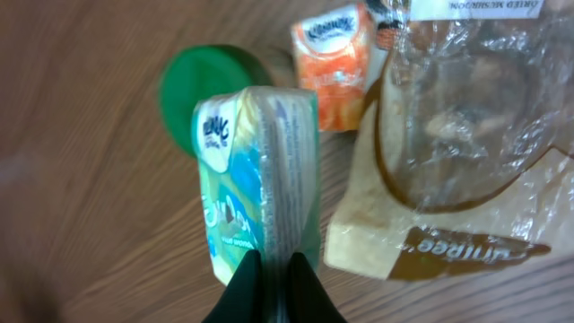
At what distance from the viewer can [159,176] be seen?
1.017 ft

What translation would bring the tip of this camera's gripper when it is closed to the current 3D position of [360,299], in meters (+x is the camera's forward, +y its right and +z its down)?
(0.171, 0.070, 0.093)

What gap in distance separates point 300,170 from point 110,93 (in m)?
0.289

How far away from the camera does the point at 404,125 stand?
167mm

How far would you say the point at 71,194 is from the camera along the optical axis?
1.237 feet

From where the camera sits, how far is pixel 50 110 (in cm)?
34.0

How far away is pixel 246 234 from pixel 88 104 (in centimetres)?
31.5

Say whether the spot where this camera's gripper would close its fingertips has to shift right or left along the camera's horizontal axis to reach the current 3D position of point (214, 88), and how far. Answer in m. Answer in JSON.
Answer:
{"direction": "left", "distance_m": 0.037}

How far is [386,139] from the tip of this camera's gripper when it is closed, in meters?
0.105

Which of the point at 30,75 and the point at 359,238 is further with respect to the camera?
the point at 30,75

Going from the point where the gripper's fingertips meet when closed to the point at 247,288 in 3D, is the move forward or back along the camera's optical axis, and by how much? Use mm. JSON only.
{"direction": "back", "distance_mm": 29}

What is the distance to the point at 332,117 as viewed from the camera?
0.199m

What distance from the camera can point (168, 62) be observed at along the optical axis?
0.262 m

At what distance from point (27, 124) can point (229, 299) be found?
1.450 feet

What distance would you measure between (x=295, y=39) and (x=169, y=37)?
0.421 feet

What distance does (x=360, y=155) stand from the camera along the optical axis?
17.8 cm

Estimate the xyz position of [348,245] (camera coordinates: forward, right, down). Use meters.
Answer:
(0.187, 0.041, 0.055)

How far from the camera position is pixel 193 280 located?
13.53 inches

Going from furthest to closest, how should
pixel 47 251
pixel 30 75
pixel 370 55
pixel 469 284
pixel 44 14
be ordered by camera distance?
pixel 47 251
pixel 30 75
pixel 44 14
pixel 469 284
pixel 370 55

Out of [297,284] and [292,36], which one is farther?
[292,36]

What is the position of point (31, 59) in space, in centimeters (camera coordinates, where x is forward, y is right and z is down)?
(32.4, -28.4, -11.3)

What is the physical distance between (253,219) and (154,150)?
251 millimetres

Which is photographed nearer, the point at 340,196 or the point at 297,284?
the point at 297,284

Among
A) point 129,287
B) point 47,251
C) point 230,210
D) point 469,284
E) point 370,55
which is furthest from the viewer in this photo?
point 47,251

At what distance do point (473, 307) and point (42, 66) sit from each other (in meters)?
0.484

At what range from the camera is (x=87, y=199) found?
0.369m

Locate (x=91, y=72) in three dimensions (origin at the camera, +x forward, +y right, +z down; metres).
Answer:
(0.298, -0.199, -0.091)
